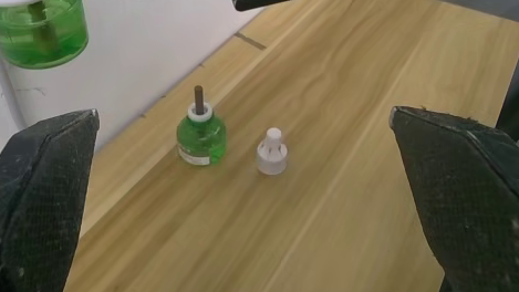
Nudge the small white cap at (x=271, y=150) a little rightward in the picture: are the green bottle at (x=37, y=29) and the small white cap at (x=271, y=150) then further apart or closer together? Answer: further apart
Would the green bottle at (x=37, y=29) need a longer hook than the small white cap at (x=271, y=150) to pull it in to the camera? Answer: no
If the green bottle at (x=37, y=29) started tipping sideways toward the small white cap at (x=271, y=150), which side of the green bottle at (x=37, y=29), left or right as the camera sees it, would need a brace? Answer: right
